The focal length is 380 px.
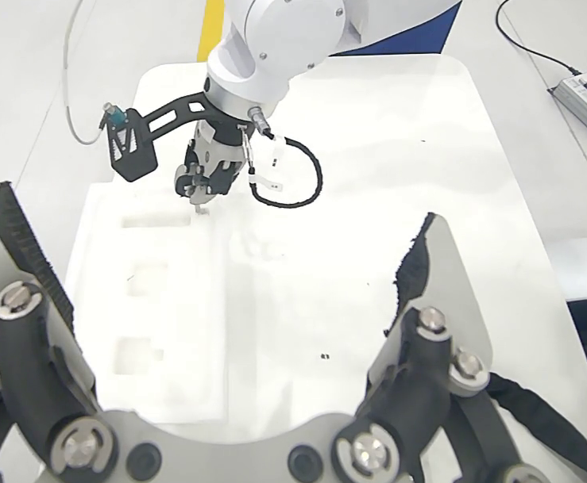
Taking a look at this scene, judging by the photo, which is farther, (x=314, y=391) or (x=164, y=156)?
(x=164, y=156)

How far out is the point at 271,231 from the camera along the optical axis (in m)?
0.53

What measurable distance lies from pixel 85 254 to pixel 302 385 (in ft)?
1.01

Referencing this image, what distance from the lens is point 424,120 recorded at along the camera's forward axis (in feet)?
2.08

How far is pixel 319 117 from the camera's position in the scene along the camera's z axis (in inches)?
24.81

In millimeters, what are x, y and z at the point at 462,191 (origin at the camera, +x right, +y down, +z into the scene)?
(238, -72, 575)

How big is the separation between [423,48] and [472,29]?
4.079 feet

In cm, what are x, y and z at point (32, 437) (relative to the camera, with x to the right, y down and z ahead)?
(-4.6, 3.6, 6.4)

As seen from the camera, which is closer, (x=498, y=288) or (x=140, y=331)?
(x=140, y=331)

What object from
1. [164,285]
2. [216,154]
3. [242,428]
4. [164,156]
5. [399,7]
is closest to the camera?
[399,7]

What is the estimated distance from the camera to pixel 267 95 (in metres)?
0.32

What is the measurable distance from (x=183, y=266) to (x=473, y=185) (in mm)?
424

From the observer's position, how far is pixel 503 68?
160.6 cm

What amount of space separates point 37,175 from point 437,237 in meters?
1.52

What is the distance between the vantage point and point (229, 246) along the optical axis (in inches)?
20.36

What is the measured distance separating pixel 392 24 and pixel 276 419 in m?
0.40

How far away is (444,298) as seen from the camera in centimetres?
10.1

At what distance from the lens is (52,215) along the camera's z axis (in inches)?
46.69

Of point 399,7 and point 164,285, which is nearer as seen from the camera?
point 399,7

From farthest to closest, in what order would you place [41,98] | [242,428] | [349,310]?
[41,98], [349,310], [242,428]

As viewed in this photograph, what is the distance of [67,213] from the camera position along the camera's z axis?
3.912ft

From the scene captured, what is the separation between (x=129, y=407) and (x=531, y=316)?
46.7cm

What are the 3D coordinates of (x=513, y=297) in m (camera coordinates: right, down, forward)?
(0.263, 0.065, 0.508)
